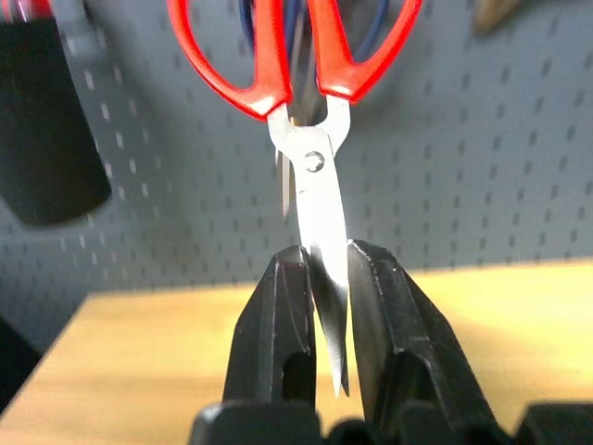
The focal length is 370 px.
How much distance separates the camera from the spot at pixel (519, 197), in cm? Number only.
29.3
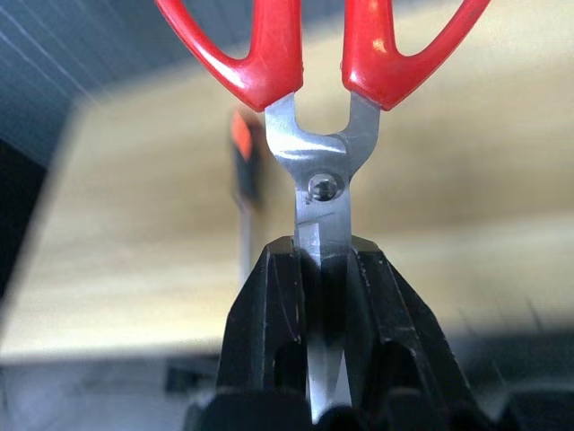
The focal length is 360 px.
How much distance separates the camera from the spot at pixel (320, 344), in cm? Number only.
8.8
